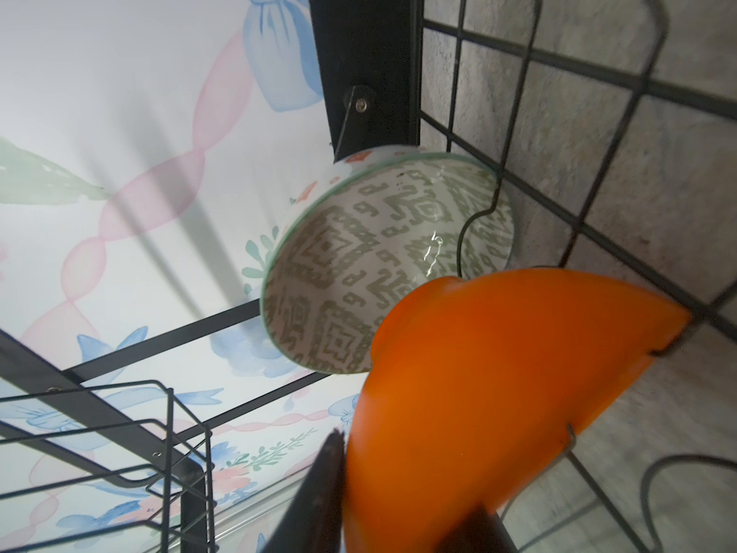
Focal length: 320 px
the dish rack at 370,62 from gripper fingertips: 14.5 cm
